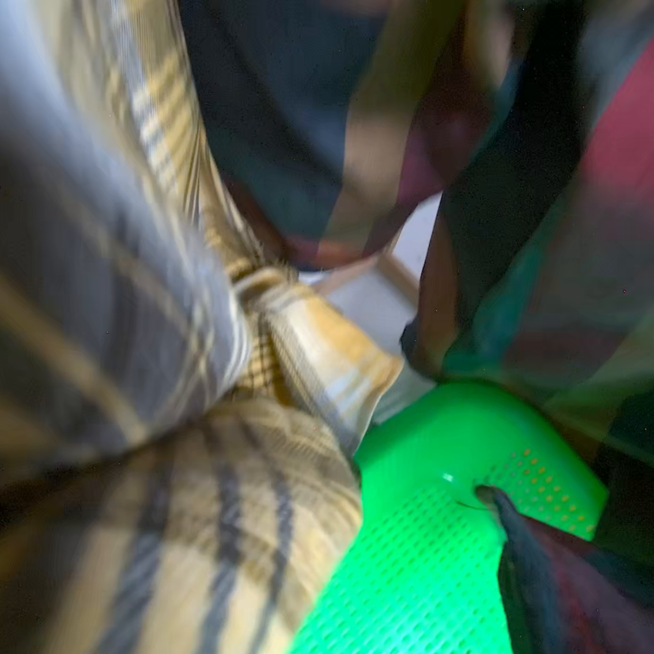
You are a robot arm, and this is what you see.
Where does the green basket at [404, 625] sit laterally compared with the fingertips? Right: 63 millimetres.
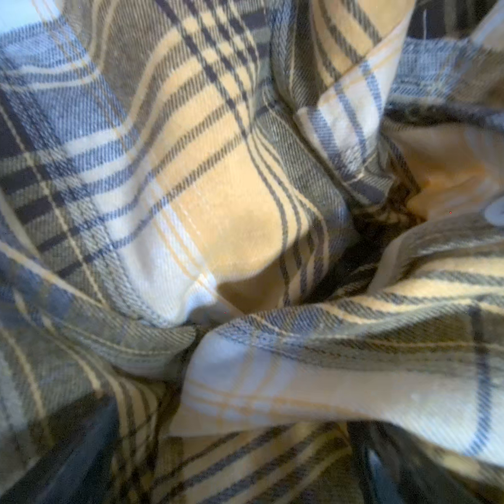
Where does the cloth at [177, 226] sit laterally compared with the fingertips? Left: 18 millimetres.
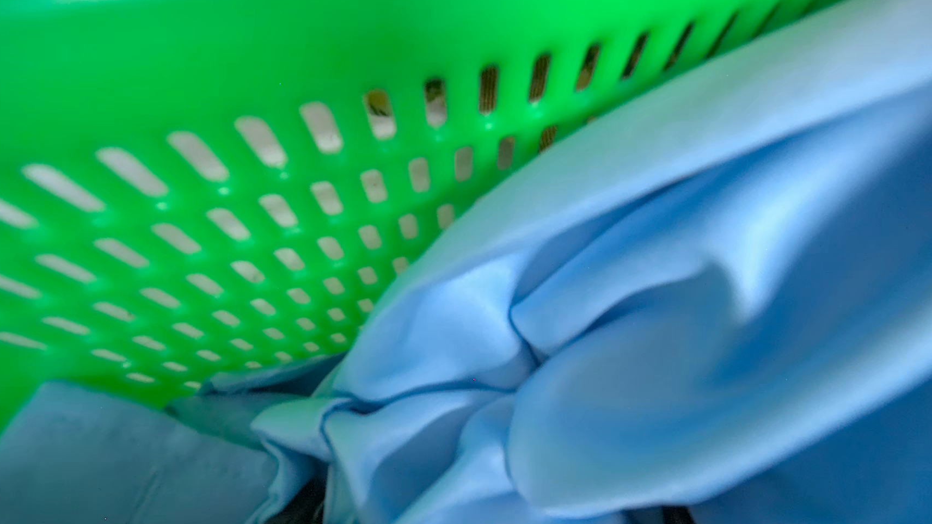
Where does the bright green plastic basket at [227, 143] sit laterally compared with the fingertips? Left: 42 millimetres.
